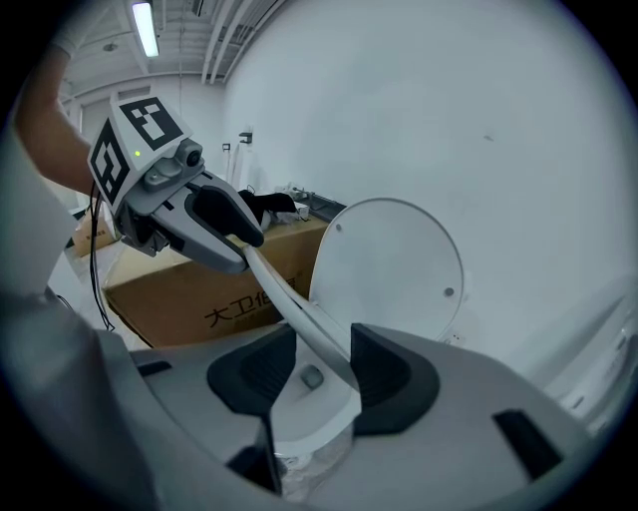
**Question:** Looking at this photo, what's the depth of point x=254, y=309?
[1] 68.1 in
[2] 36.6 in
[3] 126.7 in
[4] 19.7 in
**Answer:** 4

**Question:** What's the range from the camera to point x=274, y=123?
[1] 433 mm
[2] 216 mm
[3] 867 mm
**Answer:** 3

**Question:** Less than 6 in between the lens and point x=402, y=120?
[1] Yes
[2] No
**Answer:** 2

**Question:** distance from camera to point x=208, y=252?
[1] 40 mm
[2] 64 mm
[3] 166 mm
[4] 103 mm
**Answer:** 4

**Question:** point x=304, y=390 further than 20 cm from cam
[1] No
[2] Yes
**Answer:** 2

